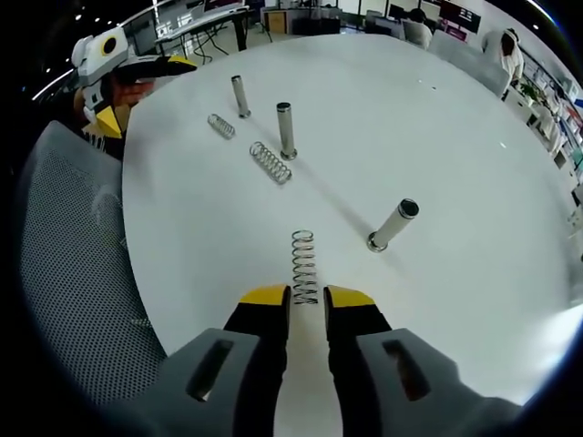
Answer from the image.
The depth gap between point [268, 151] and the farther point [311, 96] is 81 mm.
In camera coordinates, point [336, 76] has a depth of 337 mm.
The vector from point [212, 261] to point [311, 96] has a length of 286 mm.
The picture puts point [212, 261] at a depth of 139 mm.
